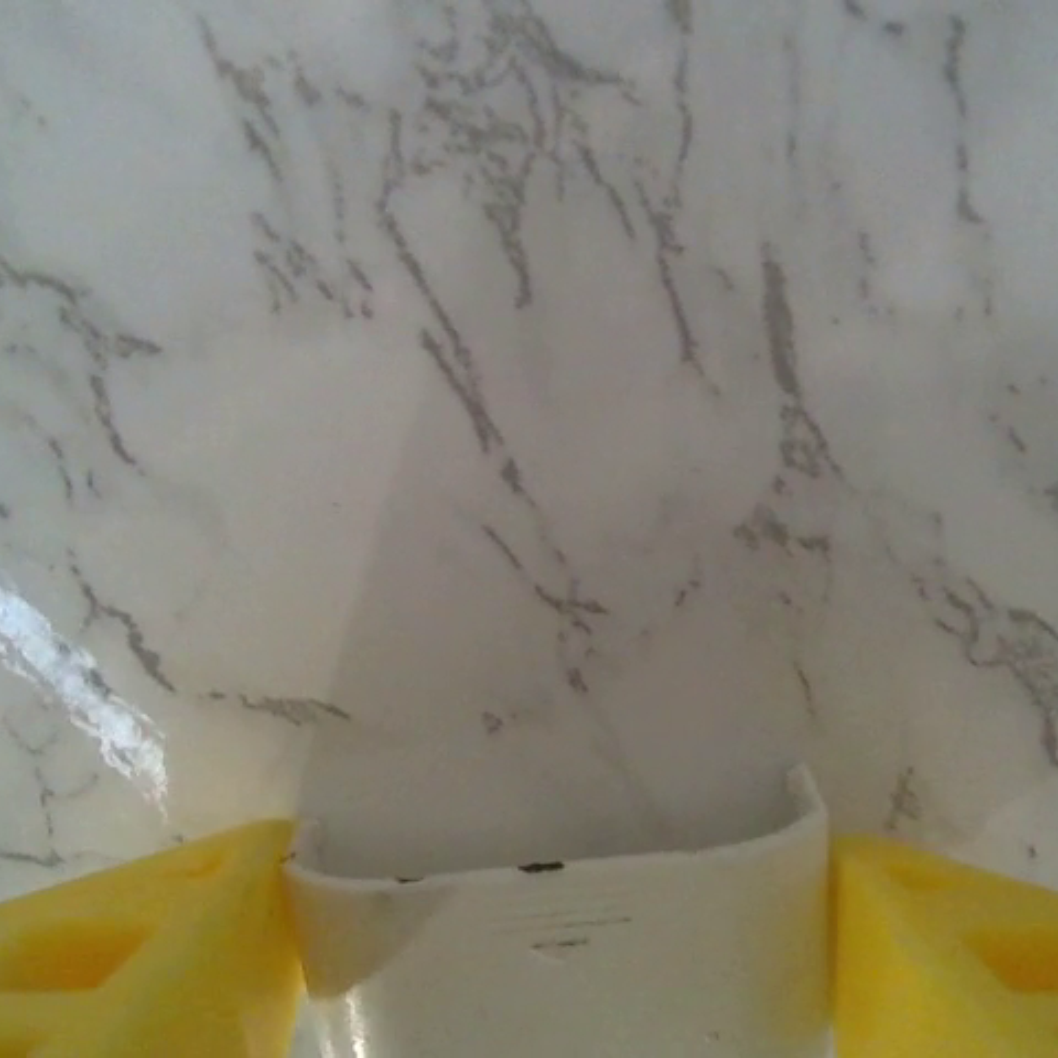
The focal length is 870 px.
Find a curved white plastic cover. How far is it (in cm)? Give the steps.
Pixel: (651, 953)
Endpoints: (304, 966), (826, 909)
Apparent span = sqrt((826 - 304)^2 + (966 - 909)^2) = 525 px
Actual span ≈ 5.1 cm
Depth = focal length * actual span / apparent span = 870 * 5.1 / 525 = 8.5 cm
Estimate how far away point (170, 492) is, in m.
0.082
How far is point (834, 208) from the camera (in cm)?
7.6
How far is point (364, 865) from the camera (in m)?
0.094
